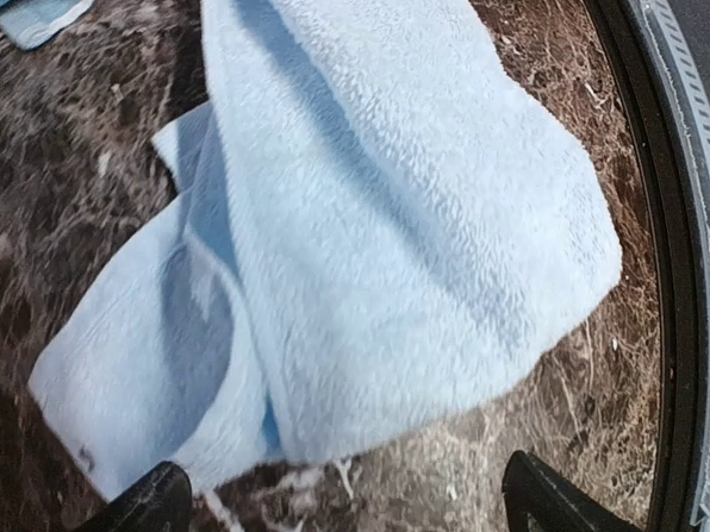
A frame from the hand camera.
Could you work out the distance between the spot at pixel <114, 368> and the spot at pixel <72, 176>, in centimetres? Just the number.
7.1
From the viewpoint of this shot, is the spot at pixel <72, 176> under 30 centimeters away? Yes or no?
Yes
What's the length of the vector from the spot at pixel <298, 269> to the spot at pixel <174, 267>, in centimetres? Just the number.
4.4
